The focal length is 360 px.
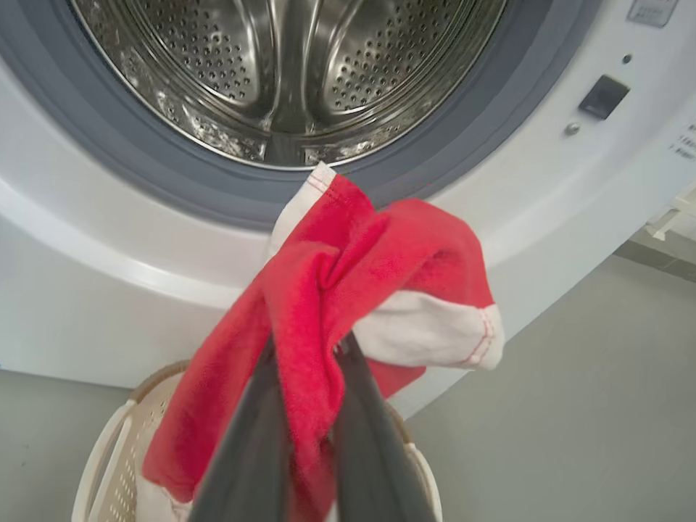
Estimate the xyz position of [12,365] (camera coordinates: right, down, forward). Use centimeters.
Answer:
(-37.5, 11.6, 34.5)

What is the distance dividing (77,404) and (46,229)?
0.24 metres

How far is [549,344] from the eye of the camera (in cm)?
93.4

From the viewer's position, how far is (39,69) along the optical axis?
7.42 inches

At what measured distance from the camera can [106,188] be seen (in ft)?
0.82

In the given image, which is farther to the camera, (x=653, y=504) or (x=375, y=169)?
(x=653, y=504)

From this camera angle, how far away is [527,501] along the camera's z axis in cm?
57.8

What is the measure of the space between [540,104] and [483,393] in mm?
605

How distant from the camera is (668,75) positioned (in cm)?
22.2

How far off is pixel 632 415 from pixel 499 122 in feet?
3.29

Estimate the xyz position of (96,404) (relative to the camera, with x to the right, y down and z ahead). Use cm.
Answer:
(-29.5, 17.0, 37.5)

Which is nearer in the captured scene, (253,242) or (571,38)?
(571,38)

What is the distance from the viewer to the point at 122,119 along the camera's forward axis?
23.6 cm

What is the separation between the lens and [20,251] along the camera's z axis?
0.24 metres

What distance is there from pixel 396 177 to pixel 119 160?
19.9 centimetres

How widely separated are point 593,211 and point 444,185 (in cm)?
10.7

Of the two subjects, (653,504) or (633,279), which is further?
(633,279)

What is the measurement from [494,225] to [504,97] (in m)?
0.10

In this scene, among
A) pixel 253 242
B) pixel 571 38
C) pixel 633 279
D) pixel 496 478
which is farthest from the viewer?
pixel 633 279

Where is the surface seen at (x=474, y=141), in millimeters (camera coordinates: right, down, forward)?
(86, -81, 252)

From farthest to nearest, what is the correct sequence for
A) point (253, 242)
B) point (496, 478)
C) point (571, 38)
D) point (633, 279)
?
point (633, 279)
point (496, 478)
point (253, 242)
point (571, 38)

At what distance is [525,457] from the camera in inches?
25.26

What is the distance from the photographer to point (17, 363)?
1.127 feet
